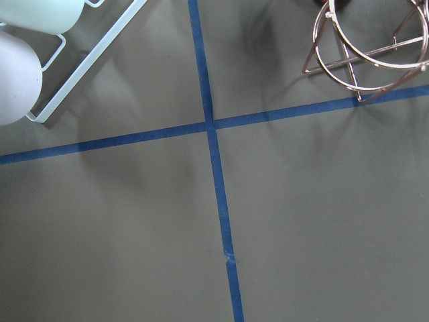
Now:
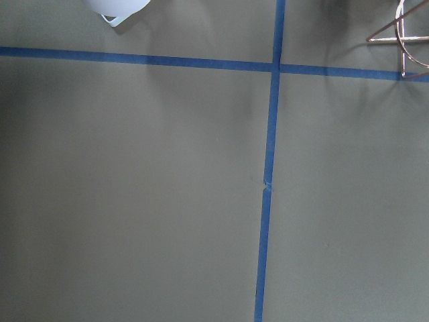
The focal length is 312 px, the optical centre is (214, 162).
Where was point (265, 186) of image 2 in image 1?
[227, 258]
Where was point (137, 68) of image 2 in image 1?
[71, 157]
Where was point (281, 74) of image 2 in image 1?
[217, 130]
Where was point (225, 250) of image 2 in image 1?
out of view
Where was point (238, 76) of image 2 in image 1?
[173, 143]
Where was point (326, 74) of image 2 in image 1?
[267, 119]
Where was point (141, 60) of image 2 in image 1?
[73, 149]
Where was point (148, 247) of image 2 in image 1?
out of view
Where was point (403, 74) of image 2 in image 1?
[359, 99]
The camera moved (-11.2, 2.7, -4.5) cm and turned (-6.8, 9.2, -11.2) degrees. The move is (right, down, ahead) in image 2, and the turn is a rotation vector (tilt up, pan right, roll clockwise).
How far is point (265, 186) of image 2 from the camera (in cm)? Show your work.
Same point in image 1: (227, 258)
Lens distortion: small
Corrected for the turn = (227, 258) rotated by (6.8, -9.2, 11.2) degrees = (162, 215)
Disparity in x = 162 − 265 = -103 px
Pixels from centre = 162 − 214 = -52 px
Depth = (focal length × move right − pixels from centre × move ahead) ÷ disparity = (312 × (-11.2) − (-52) × (-4.5)) ÷ (-103) = (-3494.4 − 234) ÷ (-103) = -3728.4 ÷ (-103) = 36.2 cm
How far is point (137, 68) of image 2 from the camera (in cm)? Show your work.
Same point in image 1: (71, 157)
Lens distortion: small
Corrected for the turn = (71, 157) rotated by (6.8, -9.2, 11.2) degrees = (10, 81)
Disparity in x = 10 − 137 = -127 px
Pixels from centre = 10 − 214 = -204 px
Depth = (focal length × move right − pixels from centre × move ahead) ÷ disparity = (312 × (-11.2) − (-204) × (-4.5)) ÷ (-127) = (-3494.4 − 918) ÷ (-127) = -4412.4 ÷ (-127) = 34.7 cm
